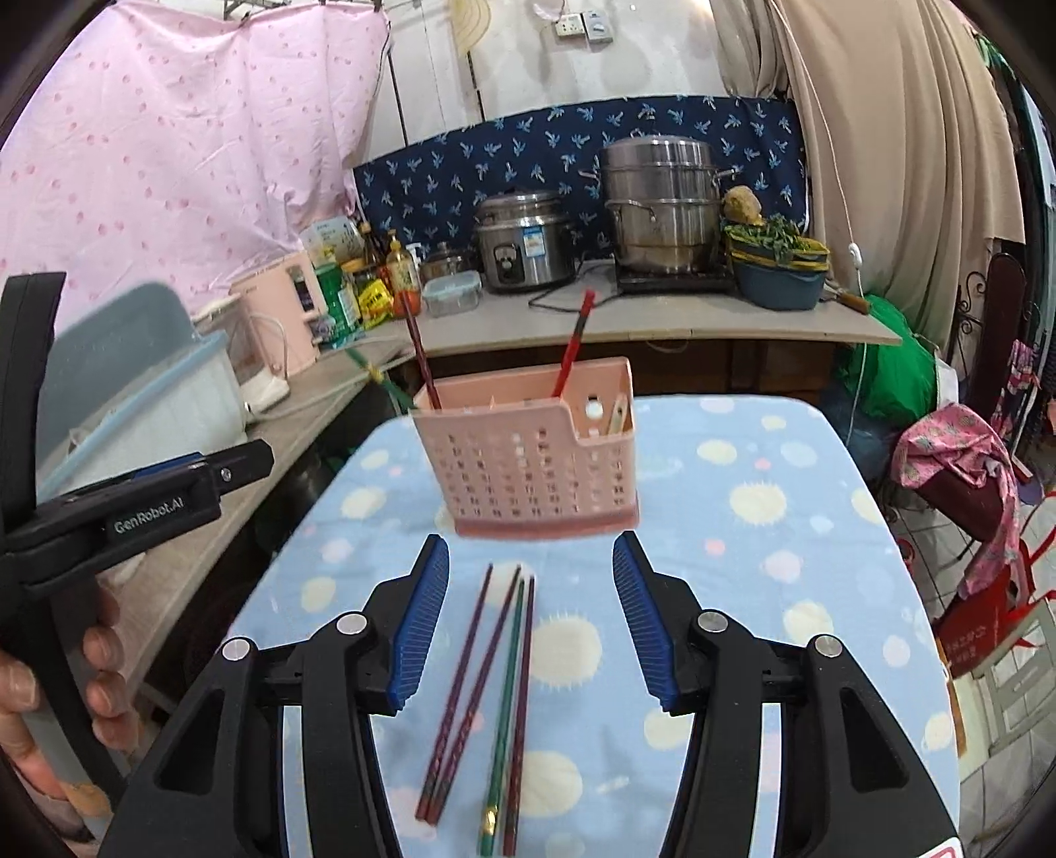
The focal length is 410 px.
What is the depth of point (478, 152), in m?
1.007
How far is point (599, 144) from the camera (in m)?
0.936
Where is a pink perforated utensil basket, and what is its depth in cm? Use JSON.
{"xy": [526, 462], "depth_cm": 34.1}
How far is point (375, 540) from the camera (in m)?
0.419
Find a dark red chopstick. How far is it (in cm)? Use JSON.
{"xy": [526, 651], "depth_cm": 28.8}
